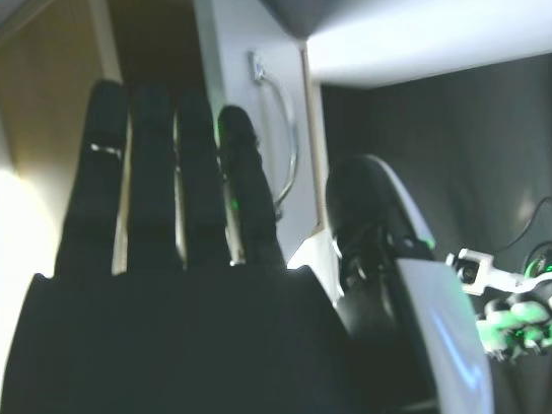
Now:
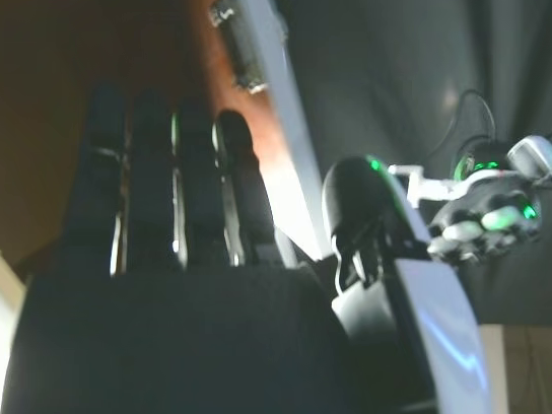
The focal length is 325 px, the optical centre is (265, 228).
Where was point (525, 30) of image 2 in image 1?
out of view
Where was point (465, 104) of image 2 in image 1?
[541, 209]
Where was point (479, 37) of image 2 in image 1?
out of view
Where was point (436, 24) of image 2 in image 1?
[522, 133]
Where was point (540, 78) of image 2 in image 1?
out of view
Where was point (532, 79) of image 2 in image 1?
out of view
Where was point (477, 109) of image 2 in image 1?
out of view
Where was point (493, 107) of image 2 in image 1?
out of view
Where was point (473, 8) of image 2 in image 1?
out of view
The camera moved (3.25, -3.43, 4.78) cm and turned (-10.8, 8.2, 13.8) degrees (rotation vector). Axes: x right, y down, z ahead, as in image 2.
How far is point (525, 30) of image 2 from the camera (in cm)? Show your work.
Same point in image 1: out of view, so can't triangulate
Depth ~ 62.0 cm
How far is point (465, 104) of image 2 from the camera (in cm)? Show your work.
Same point in image 1: (541, 209)
Lens distortion: too large to triangulate
Depth ~ 72.3 cm
